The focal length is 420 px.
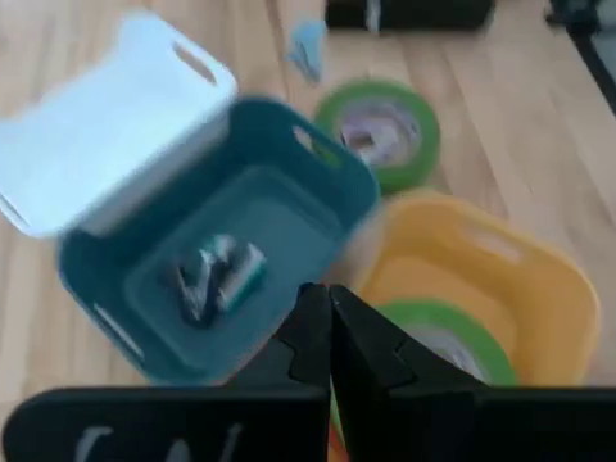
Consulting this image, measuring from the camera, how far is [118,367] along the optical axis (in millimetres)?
313

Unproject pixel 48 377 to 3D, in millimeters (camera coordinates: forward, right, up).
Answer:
(307, -200, -113)

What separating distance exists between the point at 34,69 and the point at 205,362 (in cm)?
37.5

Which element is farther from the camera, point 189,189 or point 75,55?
point 75,55

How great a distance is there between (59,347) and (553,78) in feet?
1.802

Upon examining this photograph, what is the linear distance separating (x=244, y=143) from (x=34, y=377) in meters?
0.250

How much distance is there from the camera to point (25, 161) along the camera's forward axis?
36.3cm

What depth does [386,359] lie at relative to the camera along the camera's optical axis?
6.7 centimetres

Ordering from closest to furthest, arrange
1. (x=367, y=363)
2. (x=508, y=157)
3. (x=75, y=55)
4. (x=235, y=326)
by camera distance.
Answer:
1. (x=367, y=363)
2. (x=235, y=326)
3. (x=508, y=157)
4. (x=75, y=55)

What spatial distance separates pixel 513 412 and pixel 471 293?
0.333 m

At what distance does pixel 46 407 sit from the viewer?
34 millimetres

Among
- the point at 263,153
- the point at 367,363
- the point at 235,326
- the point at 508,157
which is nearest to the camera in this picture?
the point at 367,363

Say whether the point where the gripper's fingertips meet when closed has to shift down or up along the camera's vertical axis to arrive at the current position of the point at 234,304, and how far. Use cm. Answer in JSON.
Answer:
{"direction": "down", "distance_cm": 3.8}

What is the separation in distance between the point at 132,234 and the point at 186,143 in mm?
83

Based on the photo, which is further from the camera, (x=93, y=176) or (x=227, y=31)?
(x=227, y=31)

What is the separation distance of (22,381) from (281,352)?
33.3 cm

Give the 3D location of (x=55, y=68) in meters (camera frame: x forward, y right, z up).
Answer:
(0.440, -0.275, 0.177)

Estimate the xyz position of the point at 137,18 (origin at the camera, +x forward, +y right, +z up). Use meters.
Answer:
(0.365, -0.152, 0.190)

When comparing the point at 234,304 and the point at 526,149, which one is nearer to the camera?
the point at 234,304

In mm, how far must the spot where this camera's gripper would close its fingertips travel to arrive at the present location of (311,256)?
243

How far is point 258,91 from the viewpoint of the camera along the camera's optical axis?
17.15 inches

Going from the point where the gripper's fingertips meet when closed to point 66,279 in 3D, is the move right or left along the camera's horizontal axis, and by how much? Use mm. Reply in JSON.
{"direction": "left", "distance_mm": 160}

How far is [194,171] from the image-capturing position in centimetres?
33.8

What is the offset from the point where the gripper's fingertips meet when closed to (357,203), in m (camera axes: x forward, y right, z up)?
(0.213, 0.032, 0.041)

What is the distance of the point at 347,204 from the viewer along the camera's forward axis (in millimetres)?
340

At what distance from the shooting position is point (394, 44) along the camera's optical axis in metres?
0.473

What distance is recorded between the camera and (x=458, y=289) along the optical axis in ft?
1.135
